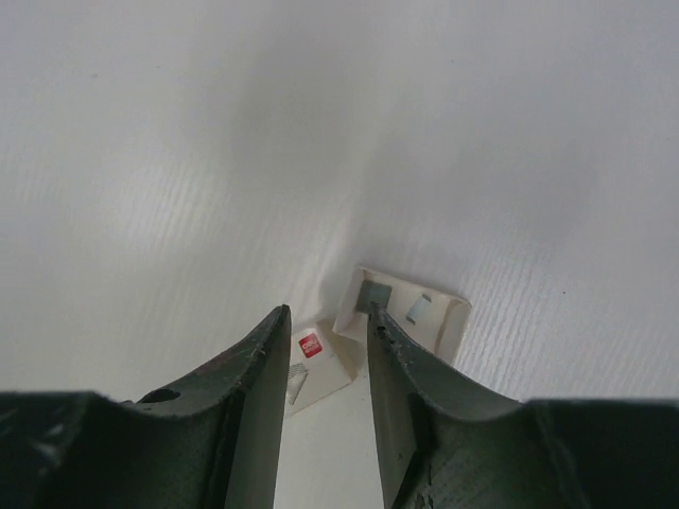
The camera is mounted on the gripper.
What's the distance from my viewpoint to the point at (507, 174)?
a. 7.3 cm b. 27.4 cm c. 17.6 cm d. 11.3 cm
c.
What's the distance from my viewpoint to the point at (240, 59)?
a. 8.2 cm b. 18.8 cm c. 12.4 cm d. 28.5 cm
b.
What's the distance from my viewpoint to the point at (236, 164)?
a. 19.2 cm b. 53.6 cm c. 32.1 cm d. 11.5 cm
a.
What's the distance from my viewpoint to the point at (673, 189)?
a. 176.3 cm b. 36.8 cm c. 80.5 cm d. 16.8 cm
d.
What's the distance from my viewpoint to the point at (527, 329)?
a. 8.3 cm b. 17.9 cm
b.
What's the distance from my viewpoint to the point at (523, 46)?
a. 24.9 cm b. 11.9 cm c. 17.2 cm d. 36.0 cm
c.
